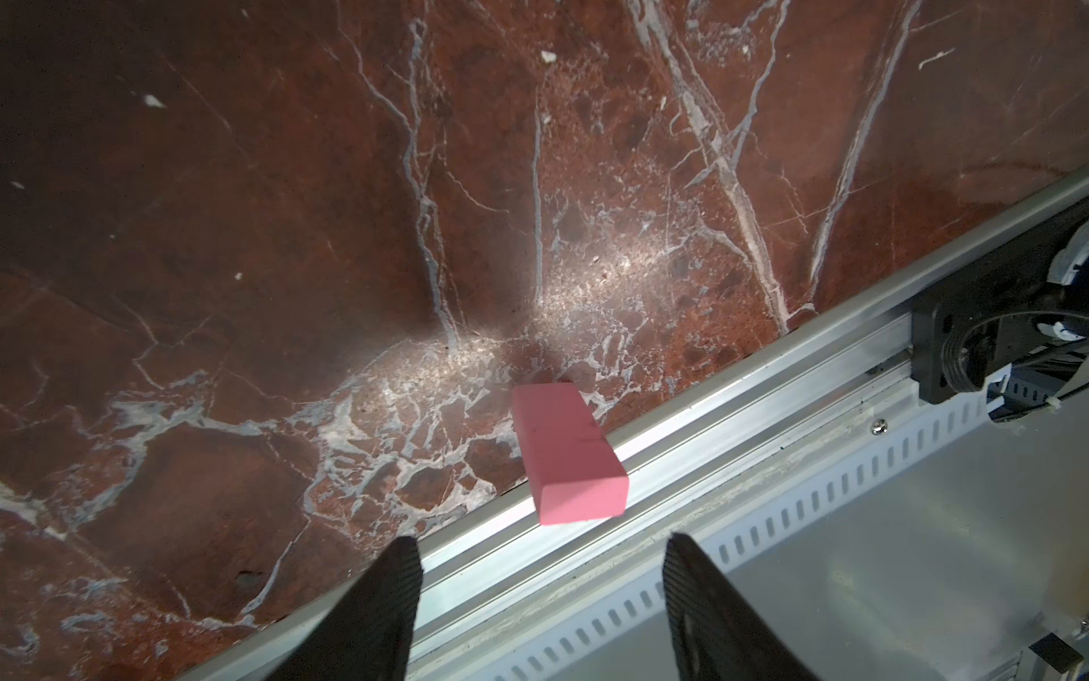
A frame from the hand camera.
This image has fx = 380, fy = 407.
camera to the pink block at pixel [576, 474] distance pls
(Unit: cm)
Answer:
approximately 11.9 centimetres
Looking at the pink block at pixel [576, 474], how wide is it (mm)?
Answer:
approximately 30 millimetres
